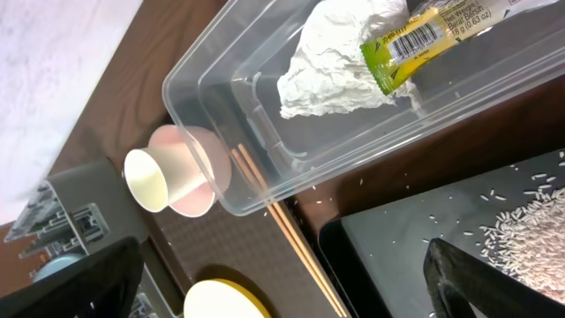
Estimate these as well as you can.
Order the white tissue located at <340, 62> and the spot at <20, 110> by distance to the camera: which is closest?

The white tissue located at <340, 62>

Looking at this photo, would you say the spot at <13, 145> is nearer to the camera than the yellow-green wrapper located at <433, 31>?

Nope

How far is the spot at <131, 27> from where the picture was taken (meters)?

0.401 m

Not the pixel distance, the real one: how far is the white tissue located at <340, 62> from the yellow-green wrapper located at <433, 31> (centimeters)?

7.2 cm

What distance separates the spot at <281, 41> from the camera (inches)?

11.0 in

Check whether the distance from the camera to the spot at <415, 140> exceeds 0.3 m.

Nope

